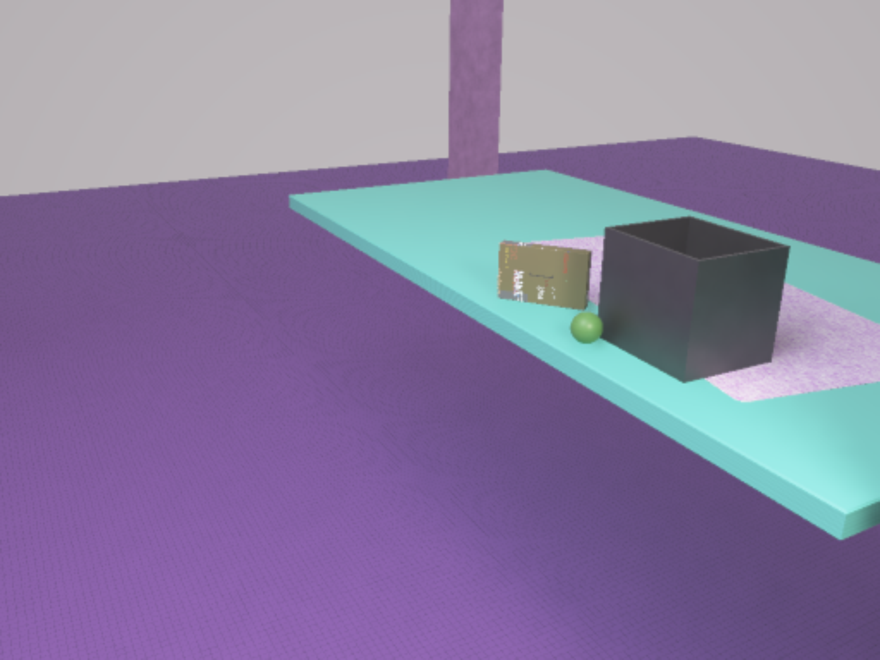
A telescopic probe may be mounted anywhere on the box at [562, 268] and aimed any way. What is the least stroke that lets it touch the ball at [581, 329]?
9.8 centimetres
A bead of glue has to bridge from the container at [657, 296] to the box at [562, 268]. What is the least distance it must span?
8.3 centimetres
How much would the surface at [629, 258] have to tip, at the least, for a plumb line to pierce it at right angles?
90 degrees
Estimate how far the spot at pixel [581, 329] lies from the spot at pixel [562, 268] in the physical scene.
15.0 centimetres
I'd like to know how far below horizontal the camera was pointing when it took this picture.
21 degrees
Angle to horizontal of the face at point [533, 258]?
90 degrees
